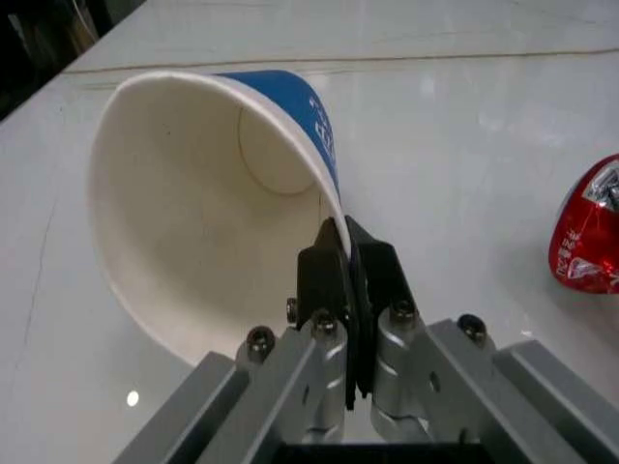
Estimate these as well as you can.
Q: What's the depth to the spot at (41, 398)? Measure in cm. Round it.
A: 15
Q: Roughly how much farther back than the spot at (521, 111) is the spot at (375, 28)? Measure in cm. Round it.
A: 11
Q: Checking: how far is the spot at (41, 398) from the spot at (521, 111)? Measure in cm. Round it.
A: 36
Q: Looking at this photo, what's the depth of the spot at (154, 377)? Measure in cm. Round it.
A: 15
